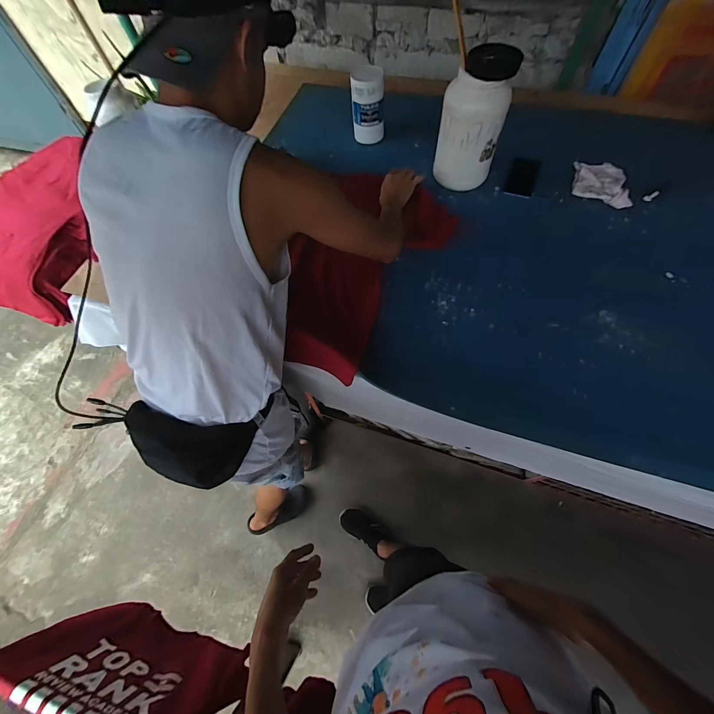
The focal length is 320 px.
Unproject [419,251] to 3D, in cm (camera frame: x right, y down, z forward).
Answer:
(15.5, -26.0, 79.4)

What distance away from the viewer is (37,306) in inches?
41.36

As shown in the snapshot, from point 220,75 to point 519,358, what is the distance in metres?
0.696

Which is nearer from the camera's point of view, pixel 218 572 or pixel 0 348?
pixel 218 572

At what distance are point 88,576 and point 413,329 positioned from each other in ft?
5.547

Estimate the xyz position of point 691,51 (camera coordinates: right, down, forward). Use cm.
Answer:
(107.3, -97.8, 103.0)

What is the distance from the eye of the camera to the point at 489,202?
89.1cm

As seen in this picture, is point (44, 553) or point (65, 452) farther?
point (65, 452)

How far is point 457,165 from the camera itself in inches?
32.94

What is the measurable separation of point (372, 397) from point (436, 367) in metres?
0.758

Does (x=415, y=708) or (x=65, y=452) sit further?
(x=65, y=452)

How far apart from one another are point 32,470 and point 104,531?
51.5 centimetres

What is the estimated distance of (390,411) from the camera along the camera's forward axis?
141.4 cm

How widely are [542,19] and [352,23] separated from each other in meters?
0.689

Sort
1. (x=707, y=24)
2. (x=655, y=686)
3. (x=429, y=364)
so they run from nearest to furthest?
1. (x=655, y=686)
2. (x=429, y=364)
3. (x=707, y=24)

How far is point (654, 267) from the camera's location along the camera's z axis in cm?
75.2

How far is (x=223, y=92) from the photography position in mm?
455

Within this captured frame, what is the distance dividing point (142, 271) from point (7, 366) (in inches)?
86.40

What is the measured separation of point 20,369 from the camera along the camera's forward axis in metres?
1.807

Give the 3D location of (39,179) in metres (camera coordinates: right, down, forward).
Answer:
(-1.043, -0.584, 1.055)

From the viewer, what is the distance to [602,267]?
0.753 m

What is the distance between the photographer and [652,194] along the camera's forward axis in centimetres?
86.6

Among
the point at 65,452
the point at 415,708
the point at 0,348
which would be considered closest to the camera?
the point at 415,708
